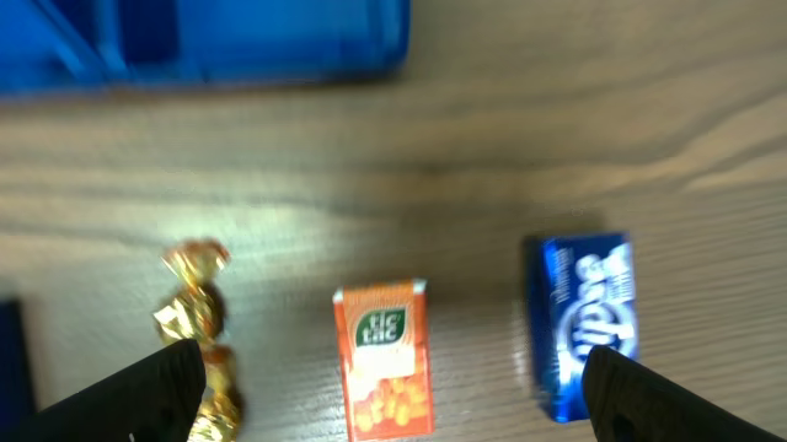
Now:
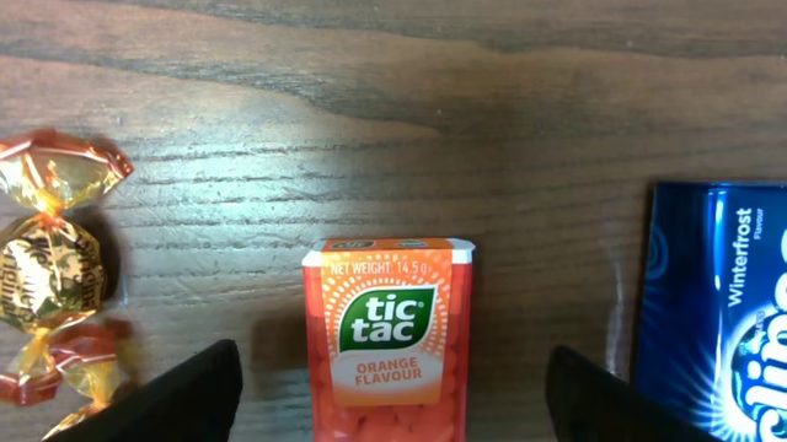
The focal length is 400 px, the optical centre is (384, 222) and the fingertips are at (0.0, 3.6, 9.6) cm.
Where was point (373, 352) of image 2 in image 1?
[375, 347]
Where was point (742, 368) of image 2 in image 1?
[571, 336]
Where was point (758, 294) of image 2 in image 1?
[572, 295]
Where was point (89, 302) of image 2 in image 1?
[211, 334]
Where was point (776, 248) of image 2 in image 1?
[575, 271]
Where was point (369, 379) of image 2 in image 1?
[374, 364]
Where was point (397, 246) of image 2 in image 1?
[383, 285]
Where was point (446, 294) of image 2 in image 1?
[413, 310]
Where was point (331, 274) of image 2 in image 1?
[348, 305]
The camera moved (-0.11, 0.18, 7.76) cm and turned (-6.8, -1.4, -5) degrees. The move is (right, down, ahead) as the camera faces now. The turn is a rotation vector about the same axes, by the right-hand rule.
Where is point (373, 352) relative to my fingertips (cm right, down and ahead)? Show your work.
In image 1: (375, 347)
Lens distortion: small
Without the rotation = (375, 347) rotated by (6.8, 1.4, 5) degrees = (376, 296)
Shift in y = 296 - 352 = -56 px
Pixels from centre = 296 - 222 = 74 px
Depth = (focal length · move down - pixels from centre · move ahead) / shift = (400 · 0.18 - 74 · 7.76) / (-56) = (72 - 574.24) / (-56) = -502.24 / (-56) = 9.0 cm
Right of the camera = (x - centre x) · depth / focal length = (373 - 384) · 9.0 / 400 = -0.2 cm
Down from the camera = (y - centre y) · depth / focal length = (352 - 222) · 9.0 / 400 = 2.9 cm
Offset = (right, down, depth) - fingertips = (-0.2, 2.9, 9.0) - (0.0, 3.6, 9.6) = (-0.2, -0.7, -0.6) cm
Between the fingers? yes
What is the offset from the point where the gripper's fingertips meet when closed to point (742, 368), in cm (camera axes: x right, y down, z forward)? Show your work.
In image 1: (571, 336)
Lens distortion: small
Without the rotation = (571, 336) rotated by (6.8, 1.4, 5) degrees = (569, 303)
Shift in x = 569 - 742 = -173 px
Pixels from centre = 569 - 384 = 185 px
Depth = (focal length · move right - pixels from centre · move ahead) / shift = (400 · (-0.11) - 185 · 7.76) / (-173) = (-44 - 1435.6) / (-173) = -1479.6 / (-173) = 8.6 cm
Right of the camera = (x - centre x) · depth / focal length = (742 - 384) · 8.6 / 400 = 7.7 cm
Down from the camera = (y - centre y) · depth / focal length = (368 - 222) · 8.6 / 400 = 3.1 cm
Offset = (right, down, depth) - fingertips = (7.7, 3.1, 8.6) - (0.0, 3.6, 9.6) = (7.7, -0.5, -1.0) cm
Between the fingers? no
